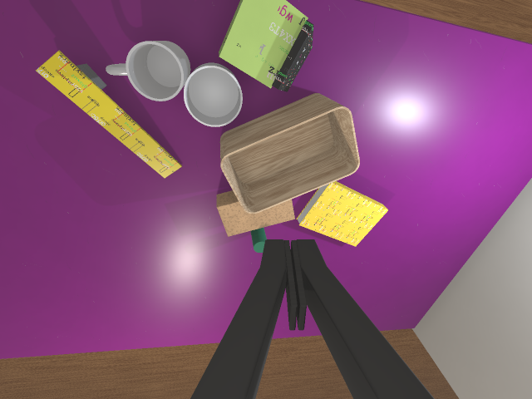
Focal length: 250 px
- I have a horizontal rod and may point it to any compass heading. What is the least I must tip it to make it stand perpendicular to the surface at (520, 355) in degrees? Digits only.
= 0
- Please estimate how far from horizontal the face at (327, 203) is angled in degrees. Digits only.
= 0
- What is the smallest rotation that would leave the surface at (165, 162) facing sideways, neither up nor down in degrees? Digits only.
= 79
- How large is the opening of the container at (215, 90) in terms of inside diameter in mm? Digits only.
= 83
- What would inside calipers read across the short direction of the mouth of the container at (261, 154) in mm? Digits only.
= 115
